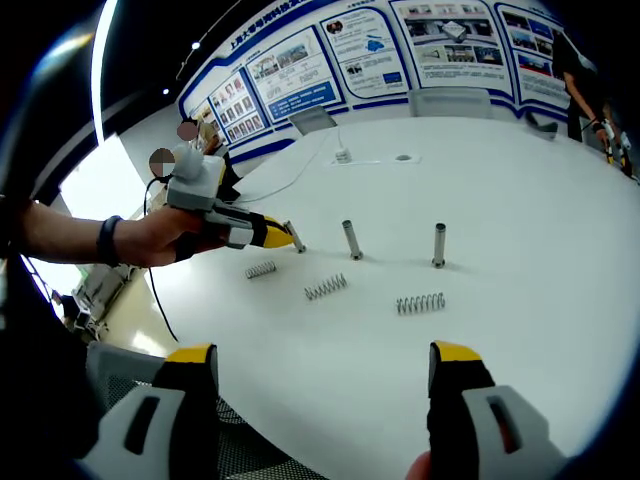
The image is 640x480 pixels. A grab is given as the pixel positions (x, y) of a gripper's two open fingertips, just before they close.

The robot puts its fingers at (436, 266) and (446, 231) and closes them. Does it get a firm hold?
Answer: Yes

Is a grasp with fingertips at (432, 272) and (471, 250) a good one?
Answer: No

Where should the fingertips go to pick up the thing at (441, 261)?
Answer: [[425, 246], [453, 248]]

